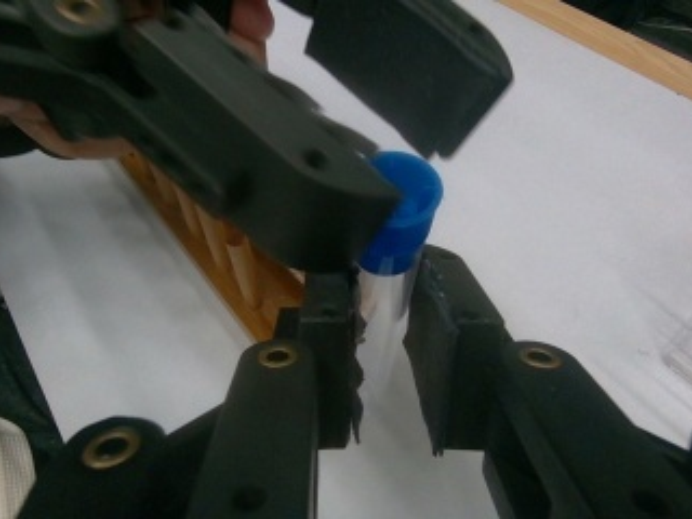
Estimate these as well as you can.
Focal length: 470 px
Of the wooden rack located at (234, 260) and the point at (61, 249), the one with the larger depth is the point at (61, 249).
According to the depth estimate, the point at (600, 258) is 29.3 centimetres from the camera.
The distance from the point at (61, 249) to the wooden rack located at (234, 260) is 14.1 centimetres.
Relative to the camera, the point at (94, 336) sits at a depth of 25.1 centimetres.
